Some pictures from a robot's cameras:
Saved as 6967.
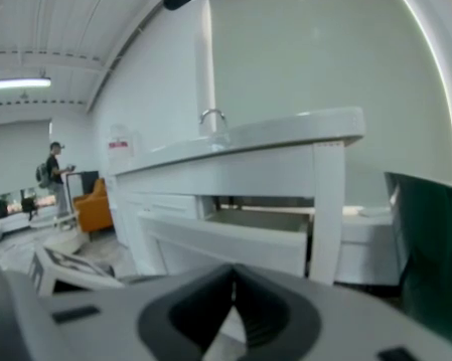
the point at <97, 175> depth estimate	115.5 in
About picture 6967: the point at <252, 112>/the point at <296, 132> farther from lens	the point at <252, 112>
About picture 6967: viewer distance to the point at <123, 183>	26.9 in
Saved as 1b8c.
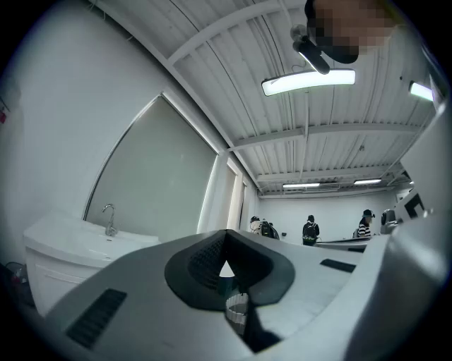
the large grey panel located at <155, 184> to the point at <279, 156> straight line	105.5 in
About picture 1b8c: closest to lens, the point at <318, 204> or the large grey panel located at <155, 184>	the large grey panel located at <155, 184>
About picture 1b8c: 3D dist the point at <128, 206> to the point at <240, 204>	111.9 in
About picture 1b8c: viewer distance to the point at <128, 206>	33.8 in
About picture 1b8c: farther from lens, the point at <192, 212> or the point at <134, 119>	the point at <192, 212>
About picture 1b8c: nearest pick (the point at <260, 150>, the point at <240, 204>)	the point at <260, 150>
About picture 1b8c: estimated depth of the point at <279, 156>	99.5 in
